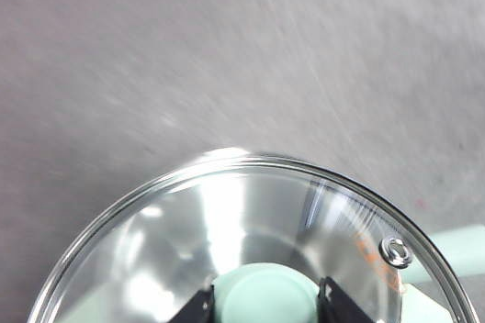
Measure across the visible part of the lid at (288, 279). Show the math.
True span ~ 15.0 cm
Opposite edges: (44, 285), (454, 276)
Span in pixels = sqrt((454 - 44)**2 + (285 - 276)**2) = 410 px
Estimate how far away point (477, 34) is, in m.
0.527
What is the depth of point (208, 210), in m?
0.171
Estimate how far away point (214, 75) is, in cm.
45.5
